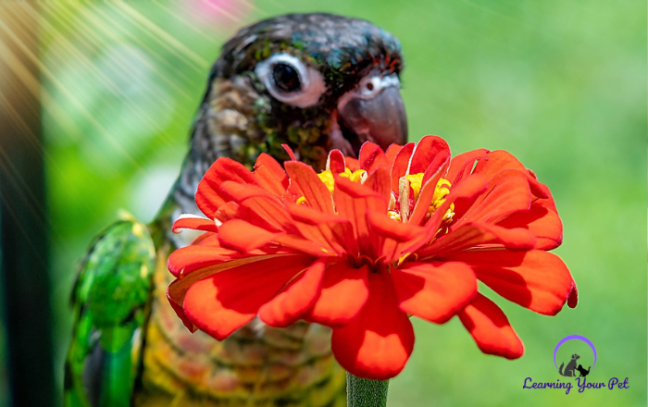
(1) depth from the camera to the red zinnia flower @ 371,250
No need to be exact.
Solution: That's 14 centimetres.
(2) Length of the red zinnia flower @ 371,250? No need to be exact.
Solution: That's around 6 centimetres.
